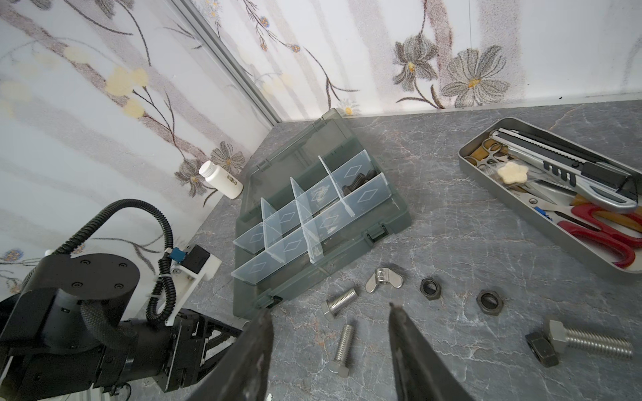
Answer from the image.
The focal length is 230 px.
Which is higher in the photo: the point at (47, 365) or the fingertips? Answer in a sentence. In the photo, the fingertips appear higher than the point at (47, 365).
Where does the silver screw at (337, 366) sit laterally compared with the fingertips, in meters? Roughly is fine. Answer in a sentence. Laterally, the silver screw at (337, 366) lies away from the gripper tips by 0.01m to the right.
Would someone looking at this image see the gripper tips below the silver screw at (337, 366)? No.
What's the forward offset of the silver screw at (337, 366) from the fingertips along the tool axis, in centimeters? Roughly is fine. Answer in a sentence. The gripper's remaining advance to be level with the silver screw at (337, 366) is 8cm.
